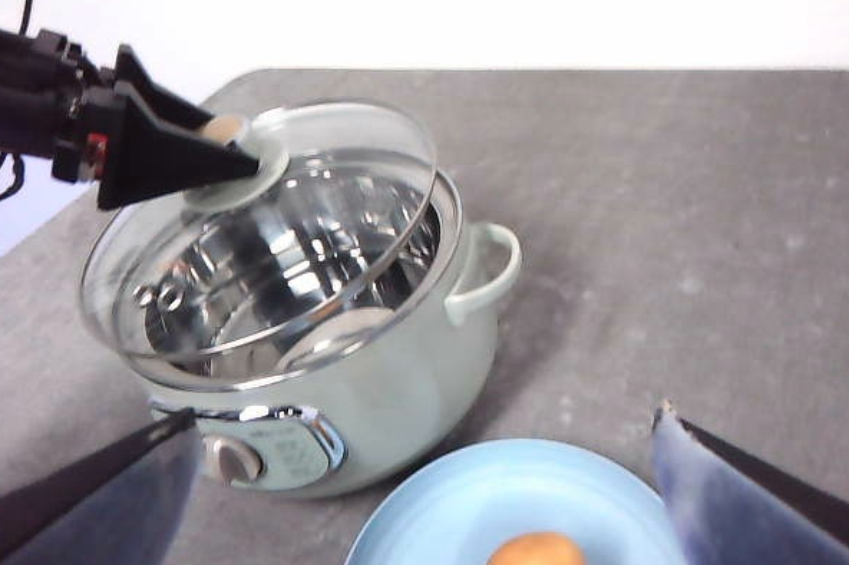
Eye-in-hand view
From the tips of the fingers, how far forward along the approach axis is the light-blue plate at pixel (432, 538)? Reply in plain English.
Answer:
Depth-wise, along the approach, the light-blue plate lies in front of the fingers by 19.8 centimeters.
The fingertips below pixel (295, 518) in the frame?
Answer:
No.
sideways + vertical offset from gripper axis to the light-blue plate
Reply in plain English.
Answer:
For the TCP to aim directly at the light-blue plate, the required in-plane correction is 0.3 centimeters to the right and 20.4 centimeters down.
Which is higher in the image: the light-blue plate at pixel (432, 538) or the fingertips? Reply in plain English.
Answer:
The fingertips are higher in the image.
